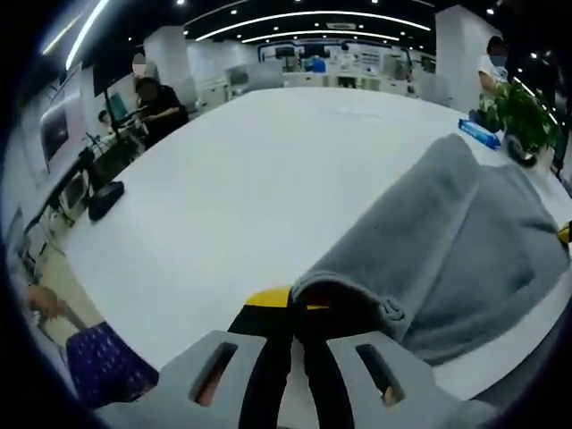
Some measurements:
The spot at x=376, y=93 is at a depth of 78.8 centimeters.
The depth of the spot at x=311, y=166 is 25.5 centimeters.
The distance of the white table at x=241, y=170 from the spot at x=405, y=73 is about 372.0 centimeters.
The estimated depth of the spot at x=363, y=123 from the camera is 39.2 centimeters.
